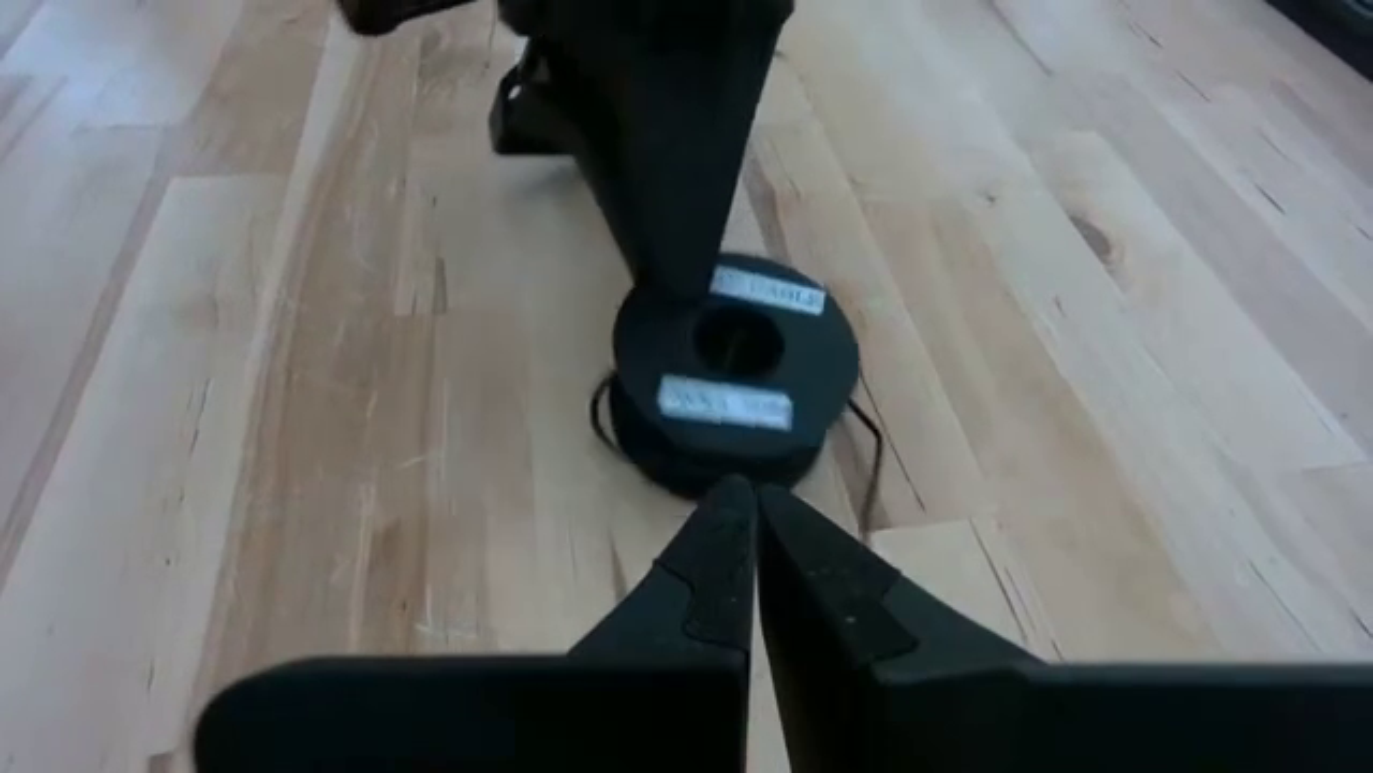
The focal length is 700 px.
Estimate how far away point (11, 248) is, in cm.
23.8
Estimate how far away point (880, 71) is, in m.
0.34
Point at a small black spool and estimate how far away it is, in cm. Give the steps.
Pixel: (756, 351)
Endpoints: (610, 387), (859, 358)
Size in pixels = √((859 − 610)² + (387 − 358)²) = 251 px
Physical size ≈ 7.1 cm
Distance = focal length × physical size ÷ size in pixels = 700 × 7.1 ÷ 251 = 19.8 cm
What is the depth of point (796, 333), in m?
0.20
